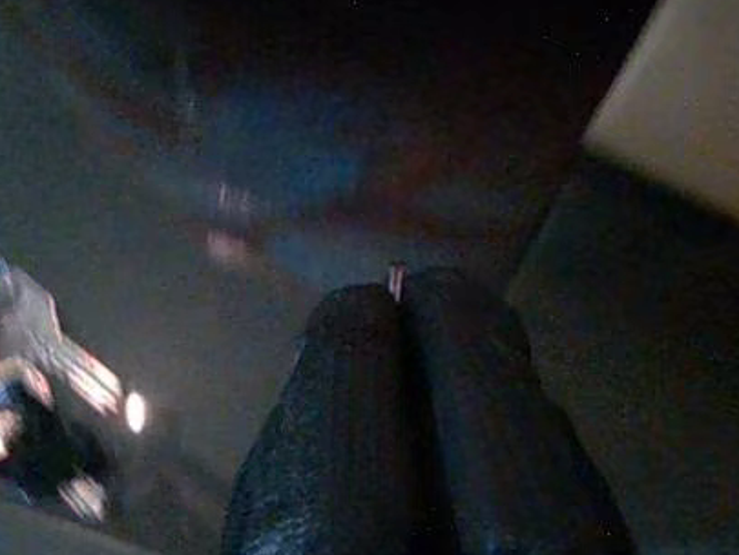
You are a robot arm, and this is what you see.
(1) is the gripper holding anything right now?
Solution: can't tell, just a thin pale sliver at the tips
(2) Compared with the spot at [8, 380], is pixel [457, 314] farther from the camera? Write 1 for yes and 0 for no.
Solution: 0
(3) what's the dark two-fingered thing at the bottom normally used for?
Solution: grasping and picking things up
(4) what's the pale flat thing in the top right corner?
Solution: It's a plain beige, straight-edged surface, but too little is visible to say what it belongs to.
